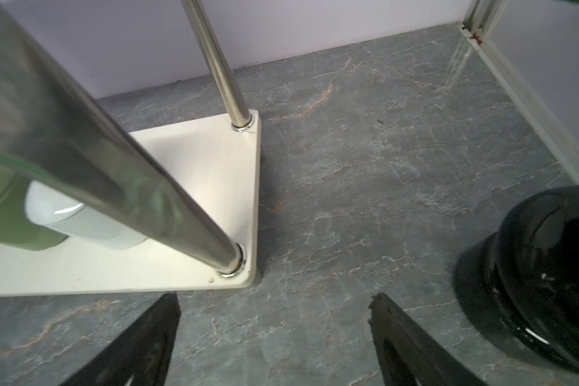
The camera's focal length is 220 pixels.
The distance from the camera to the white canister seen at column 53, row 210 is 16.7 cm.
